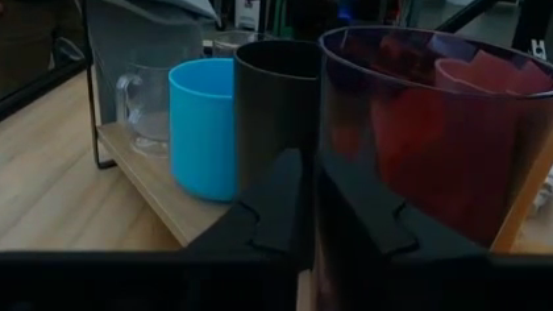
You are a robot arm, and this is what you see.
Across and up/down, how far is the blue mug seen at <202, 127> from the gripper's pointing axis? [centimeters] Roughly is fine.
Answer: 6 centimeters to the left, 6 centimeters down
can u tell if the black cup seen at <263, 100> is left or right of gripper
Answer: Left
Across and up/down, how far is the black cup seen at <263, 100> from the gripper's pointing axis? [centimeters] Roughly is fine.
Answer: 2 centimeters to the left, 2 centimeters down
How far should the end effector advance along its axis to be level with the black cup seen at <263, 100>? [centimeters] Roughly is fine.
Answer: 11 centimeters
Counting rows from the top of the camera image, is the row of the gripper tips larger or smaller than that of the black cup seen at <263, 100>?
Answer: Larger
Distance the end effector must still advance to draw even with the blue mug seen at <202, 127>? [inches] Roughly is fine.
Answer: 7 inches
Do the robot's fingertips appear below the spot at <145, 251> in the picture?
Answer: No
